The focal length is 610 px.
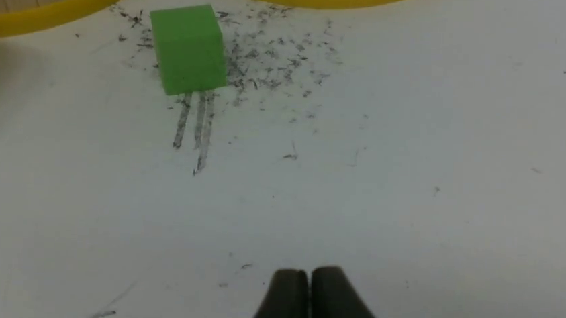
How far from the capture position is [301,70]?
37.0 cm

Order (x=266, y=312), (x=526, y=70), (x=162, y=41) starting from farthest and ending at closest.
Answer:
(x=526, y=70) → (x=162, y=41) → (x=266, y=312)

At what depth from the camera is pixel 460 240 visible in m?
0.28

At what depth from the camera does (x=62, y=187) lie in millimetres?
295

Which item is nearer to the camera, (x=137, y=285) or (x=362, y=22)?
(x=137, y=285)

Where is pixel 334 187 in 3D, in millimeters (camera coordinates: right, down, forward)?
(25, 14, 299)

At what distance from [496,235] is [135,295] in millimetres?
162

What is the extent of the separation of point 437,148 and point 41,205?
7.86 inches

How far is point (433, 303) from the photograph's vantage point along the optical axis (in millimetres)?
252

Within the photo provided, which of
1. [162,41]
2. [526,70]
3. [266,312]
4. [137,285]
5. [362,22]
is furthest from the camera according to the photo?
[362,22]

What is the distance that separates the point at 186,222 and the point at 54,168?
3.05 inches

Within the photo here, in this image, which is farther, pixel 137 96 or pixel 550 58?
pixel 550 58

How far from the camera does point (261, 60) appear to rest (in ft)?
1.23

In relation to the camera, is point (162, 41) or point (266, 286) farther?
point (162, 41)

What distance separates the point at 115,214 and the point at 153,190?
0.070 feet

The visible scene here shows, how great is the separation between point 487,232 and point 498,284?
0.094ft

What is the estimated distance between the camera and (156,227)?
278 millimetres

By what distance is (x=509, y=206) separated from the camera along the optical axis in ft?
0.96

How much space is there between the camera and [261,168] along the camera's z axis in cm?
30.7

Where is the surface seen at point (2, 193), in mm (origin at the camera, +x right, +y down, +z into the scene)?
(-134, 16, 291)

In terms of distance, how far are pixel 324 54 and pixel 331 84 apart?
0.03 metres

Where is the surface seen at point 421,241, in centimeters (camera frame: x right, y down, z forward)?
(6.3, 3.7, 27.6)

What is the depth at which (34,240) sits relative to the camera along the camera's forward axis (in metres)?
0.27
